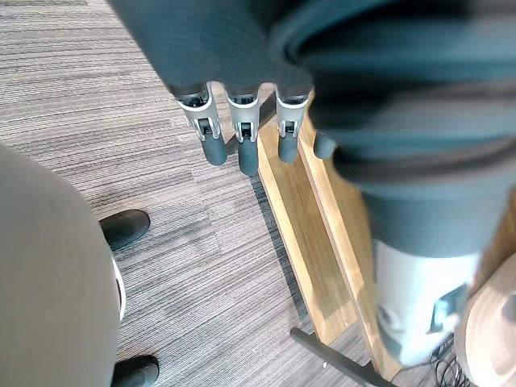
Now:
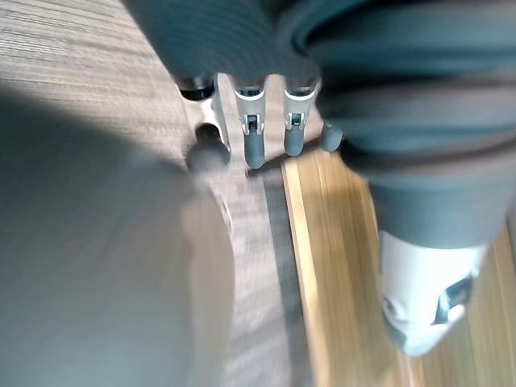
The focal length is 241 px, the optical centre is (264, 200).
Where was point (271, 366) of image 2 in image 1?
[271, 291]
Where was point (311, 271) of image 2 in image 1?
[286, 216]
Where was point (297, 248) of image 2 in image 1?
[271, 201]
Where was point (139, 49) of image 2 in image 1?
[115, 65]
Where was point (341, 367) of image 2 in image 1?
[322, 285]
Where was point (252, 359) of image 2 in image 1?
[255, 287]
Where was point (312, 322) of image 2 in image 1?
[293, 254]
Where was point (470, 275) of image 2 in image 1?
on the gripper
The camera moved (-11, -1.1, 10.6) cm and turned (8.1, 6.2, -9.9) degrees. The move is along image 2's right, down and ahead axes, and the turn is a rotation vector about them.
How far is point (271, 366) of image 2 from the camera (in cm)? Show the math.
In image 1: (271, 291)
Lens distortion: small
Without the rotation = (271, 291) rotated by (-8.1, -6.2, 9.9) degrees = (225, 331)
Shift in x = 225 - 271 = -46 px
Pixels from centre = 225 - 264 = -39 px
Depth = (focal length * move right - pixels from centre * move ahead) / shift = (241 * (-11) - (-39) * 10.6) / (-46) = (-2651 - (-413.4)) / (-46) = -2237.6 / (-46) = 48.6 cm
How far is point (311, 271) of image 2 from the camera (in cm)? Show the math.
In image 1: (286, 216)
Lens distortion: small
Without the rotation = (286, 216) rotated by (-8.1, -6.2, 9.9) degrees = (254, 252)
Shift in x = 254 - 311 = -57 px
Pixels from centre = 254 - 264 = -10 px
Depth = (focal length * move right - pixels from centre * move ahead) / shift = (241 * (-11) - (-10) * 10.6) / (-57) = (-2651 - (-106)) / (-57) = -2545 / (-57) = 44.6 cm
